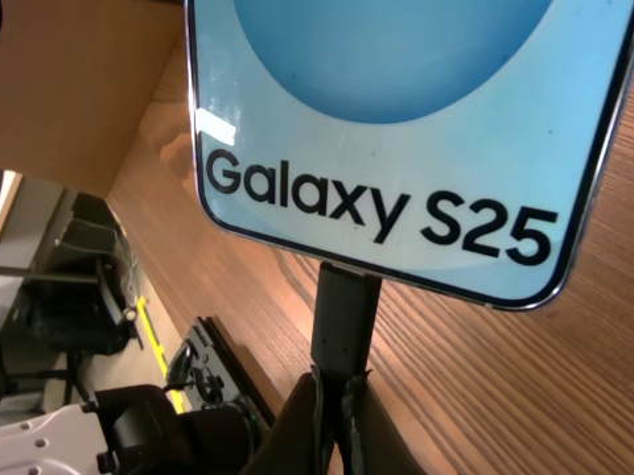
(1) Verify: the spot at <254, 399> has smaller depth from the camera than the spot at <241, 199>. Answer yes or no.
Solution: No
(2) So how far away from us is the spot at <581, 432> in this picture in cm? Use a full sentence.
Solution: The distance between the lens and the spot at <581, 432> is 25.4 cm.
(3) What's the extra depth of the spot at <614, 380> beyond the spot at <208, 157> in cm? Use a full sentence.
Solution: The depth gap between the spot at <208, 157> and the farther spot at <614, 380> is 16.2 cm.
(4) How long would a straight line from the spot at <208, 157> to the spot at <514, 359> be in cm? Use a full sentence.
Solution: The estimated distance from the spot at <514, 359> to the spot at <208, 157> is 27.4 cm.
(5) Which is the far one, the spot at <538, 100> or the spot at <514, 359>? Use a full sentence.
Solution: Seen from the camera, of the spot at <538, 100> and the spot at <514, 359> the further one is the spot at <514, 359>.
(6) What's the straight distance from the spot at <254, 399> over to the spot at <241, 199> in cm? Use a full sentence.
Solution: A string stretched from the spot at <254, 399> to the spot at <241, 199> would measure 38.9 cm.
